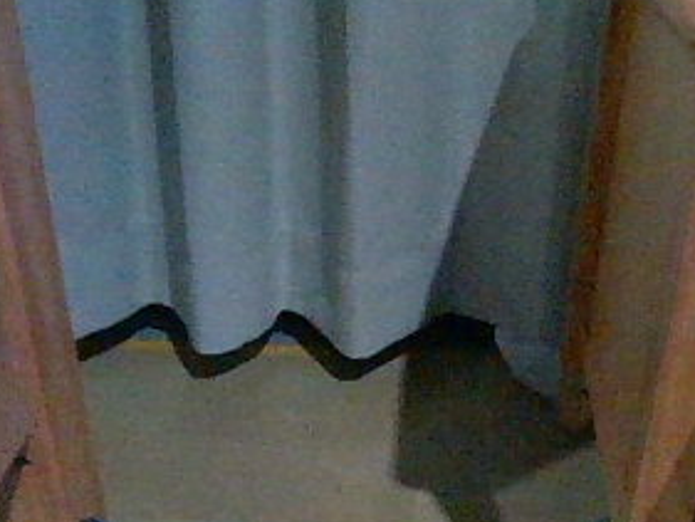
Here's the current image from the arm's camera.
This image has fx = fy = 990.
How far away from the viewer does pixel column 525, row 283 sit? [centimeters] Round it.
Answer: From the lens, pixel column 525, row 283 is about 97cm away.
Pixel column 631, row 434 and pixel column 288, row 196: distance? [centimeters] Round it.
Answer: The direct distance between pixel column 631, row 434 and pixel column 288, row 196 works out to 52cm.
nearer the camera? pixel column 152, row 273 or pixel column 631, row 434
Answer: Out of pixel column 152, row 273 and pixel column 631, row 434, closest to the camera is pixel column 631, row 434.
